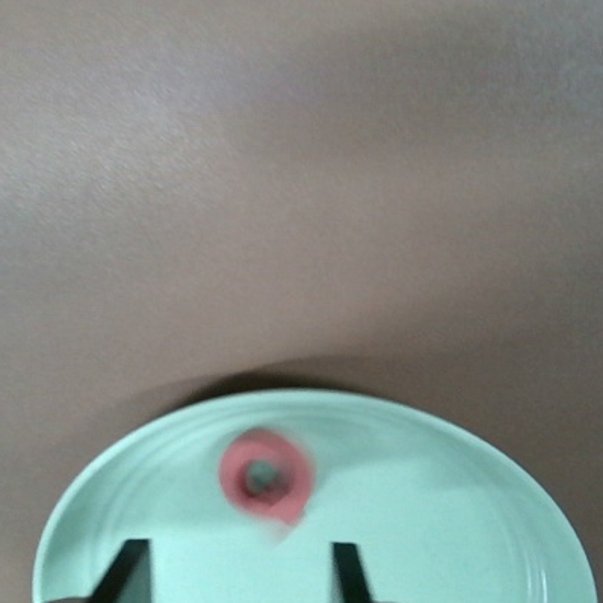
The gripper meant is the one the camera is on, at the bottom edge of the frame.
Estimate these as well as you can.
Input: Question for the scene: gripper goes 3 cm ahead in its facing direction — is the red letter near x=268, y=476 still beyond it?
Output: yep
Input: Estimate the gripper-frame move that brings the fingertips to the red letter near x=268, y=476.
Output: 0.7 cm to the right, 2.0 cm up, 4.6 cm forward
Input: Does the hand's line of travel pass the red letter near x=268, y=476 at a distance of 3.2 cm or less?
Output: yep
